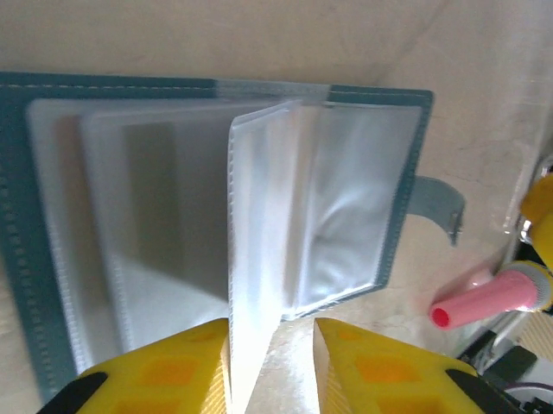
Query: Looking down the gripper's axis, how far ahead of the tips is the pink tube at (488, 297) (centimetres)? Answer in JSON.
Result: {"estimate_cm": 16.8}
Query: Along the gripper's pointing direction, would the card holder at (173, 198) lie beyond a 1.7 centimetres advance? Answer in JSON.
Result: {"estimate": true}
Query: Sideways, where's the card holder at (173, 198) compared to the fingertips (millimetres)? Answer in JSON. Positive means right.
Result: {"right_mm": -32}
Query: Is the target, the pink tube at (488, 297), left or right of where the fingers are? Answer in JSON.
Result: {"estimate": "right"}
